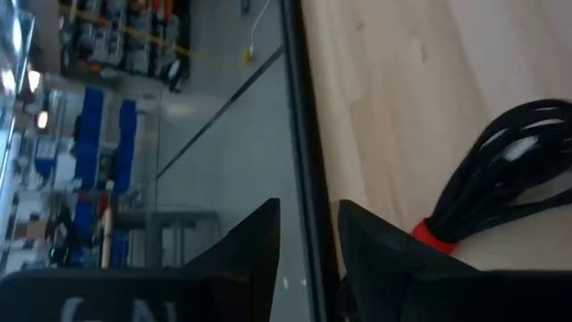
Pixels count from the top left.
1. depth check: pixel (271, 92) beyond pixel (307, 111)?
Yes.
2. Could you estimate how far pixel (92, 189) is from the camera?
Roughly 3.30 meters.
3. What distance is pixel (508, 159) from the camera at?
Roughly 0.14 meters.
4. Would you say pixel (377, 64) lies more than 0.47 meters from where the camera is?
No.
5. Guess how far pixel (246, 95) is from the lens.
Roughly 2.23 meters.
